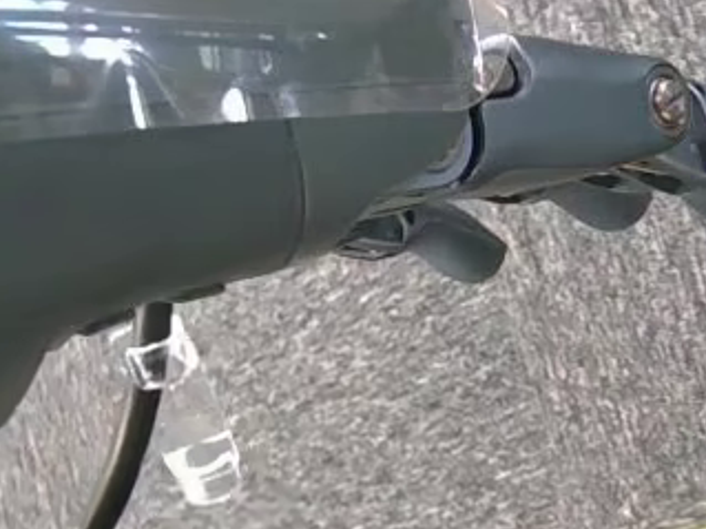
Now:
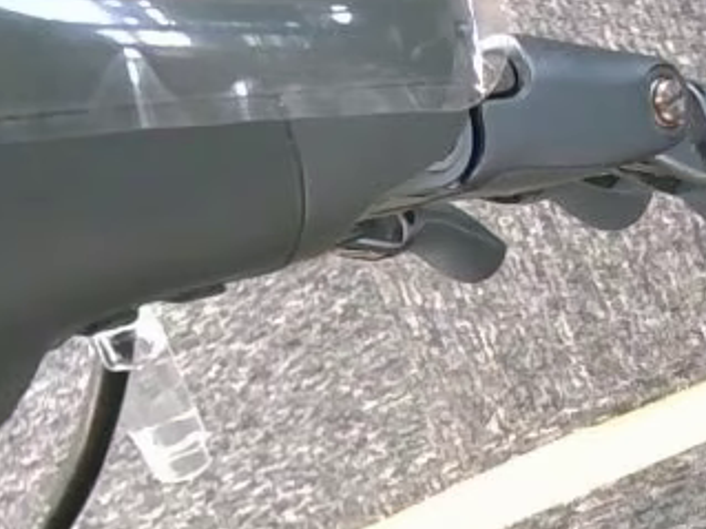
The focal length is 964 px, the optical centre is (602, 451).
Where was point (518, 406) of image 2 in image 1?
[654, 492]
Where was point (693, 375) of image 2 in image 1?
out of view
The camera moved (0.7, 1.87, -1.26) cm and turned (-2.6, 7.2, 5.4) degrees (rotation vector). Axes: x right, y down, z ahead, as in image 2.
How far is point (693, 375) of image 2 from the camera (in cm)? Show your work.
Same point in image 1: out of view, so can't triangulate
Depth by eye ≈ 37.9 cm
